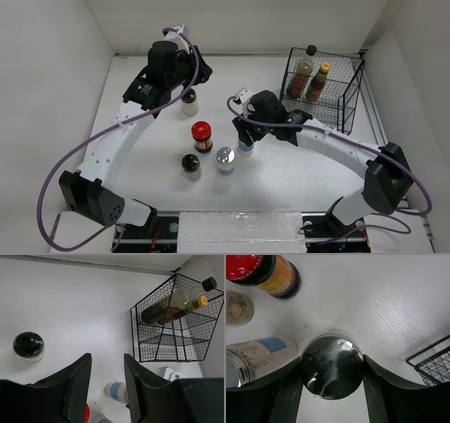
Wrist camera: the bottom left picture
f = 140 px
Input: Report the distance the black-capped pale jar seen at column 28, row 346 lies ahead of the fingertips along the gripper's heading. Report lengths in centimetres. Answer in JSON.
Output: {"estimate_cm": 8.2}
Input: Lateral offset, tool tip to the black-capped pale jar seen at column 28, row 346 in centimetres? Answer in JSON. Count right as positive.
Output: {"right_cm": -16.3}
